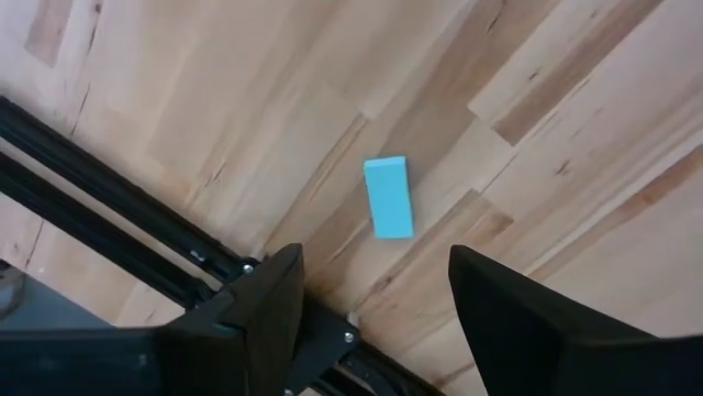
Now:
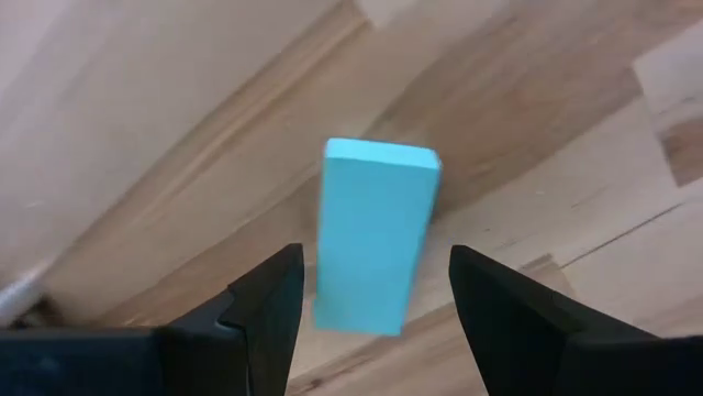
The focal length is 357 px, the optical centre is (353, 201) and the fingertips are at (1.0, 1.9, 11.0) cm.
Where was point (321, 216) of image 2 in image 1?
[368, 193]
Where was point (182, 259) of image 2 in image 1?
[321, 222]
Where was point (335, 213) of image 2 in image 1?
[373, 187]
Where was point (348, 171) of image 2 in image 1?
[373, 170]
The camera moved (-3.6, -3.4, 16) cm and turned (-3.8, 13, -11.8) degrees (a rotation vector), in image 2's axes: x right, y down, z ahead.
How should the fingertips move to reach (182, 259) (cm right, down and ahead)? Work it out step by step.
In image 1: (321, 222)
Lens distortion: small
Without the rotation = (321, 222) rotated by (3.8, -13, 11.8) degrees = (235, 183)
Parallax in y = 183 − 259 = -76 px
Pixels from centre = 183 − 201 = -18 px
Depth = (focal length × move down − pixels from centre × move ahead) / parallax = (357 × (-3.4) − (-18) × 16) / (-76) = (-1213.8 − (-288)) / (-76) = -925.8 / (-76) = 12.2 cm
Right of the camera = (x − centre x) × depth / focal length = (182 − 353) × 12.2 / 357 = -5.8 cm
Down from the camera = (y − centre y) × depth / focal length = (259 − 201) × 12.2 / 357 = 2.0 cm
Offset = (right, down, depth) − fingertips = (-5.8, 2.0, 12.2) − (1.0, 1.9, 11.0) = (-6.8, 0.1, 1.2) cm
Between the fingers? no
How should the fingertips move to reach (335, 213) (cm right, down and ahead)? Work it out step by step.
In image 1: (373, 187)
Lens distortion: small
Without the rotation = (373, 187) rotated by (3.8, -13, 11.8) degrees = (297, 159)
Parallax in y = 159 − 213 = -54 px
Pixels from centre = 159 − 201 = -42 px
Depth = (focal length × move down − pixels from centre × move ahead) / parallax = (357 × (-3.4) − (-42) × 16) / (-54) = (-1213.8 − (-672)) / (-54) = -541.8 / (-54) = 10.0 cm
Right of the camera = (x − centre x) × depth / focal length = (335 − 353) × 10.0 / 357 = -0.5 cm
Down from the camera = (y − centre y) × depth / focal length = (213 − 201) × 10.0 / 357 = 0.3 cm
Offset = (right, down, depth) − fingertips = (-0.5, 0.3, 10.0) − (1.0, 1.9, 11.0) = (-1.5, -1.6, -1.0) cm
Between the fingers? no
